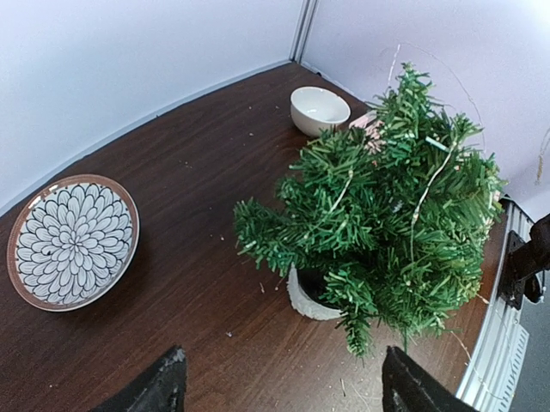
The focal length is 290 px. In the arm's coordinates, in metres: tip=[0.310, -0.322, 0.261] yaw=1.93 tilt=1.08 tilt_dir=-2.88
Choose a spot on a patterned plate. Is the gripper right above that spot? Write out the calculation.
Patterned plate: at (73, 238)
Where the gripper would land: (245, 388)
Gap right in the picture ~ -0.258 m
Gap up in the picture ~ 0.157 m
Picture right, in the arm's axes = (cos(yaw), sin(yaw)) = (cos(1.93), sin(1.93)) = (-0.352, 0.936)
Picture up, in the arm's axes = (-sin(yaw), cos(yaw)) = (-0.936, -0.352)
Move = gap right * picture right + gap up * picture up = -0.258 * (-0.352, 0.936) + 0.157 * (-0.936, -0.352) = (-0.056, -0.297) m
New position = tip + move = (0.310, -0.322) + (-0.056, -0.297) = (0.254, -0.619) m
Length of the move = sqrt((-0.056)**2 + (-0.297)**2) = 0.302 m
Lined up (within 0.02 m)? 0.302 >= 0.02, so no
